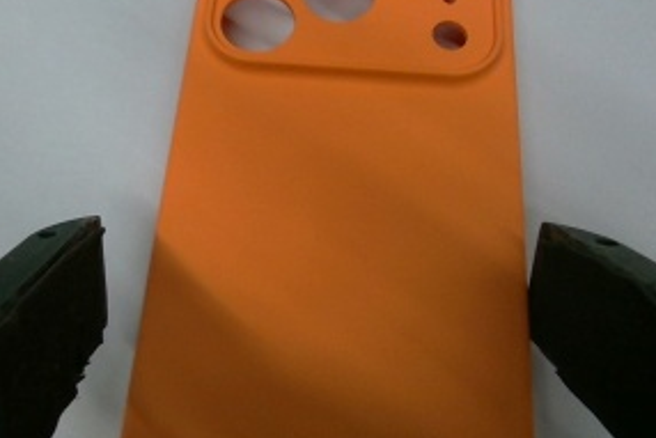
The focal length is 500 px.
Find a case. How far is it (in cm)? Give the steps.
Position in the image: (342, 239)
Opposite edges: (161, 204), (521, 204)
Size in the image = 521 - 161 = 360 px
Actual size ~ 6.6 cm
Depth = focal length * actual size / size in the image = 500 * 6.6 / 360 = 9.2 cm
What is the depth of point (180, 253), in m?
0.091
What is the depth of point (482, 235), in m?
0.089
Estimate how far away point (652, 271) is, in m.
0.070
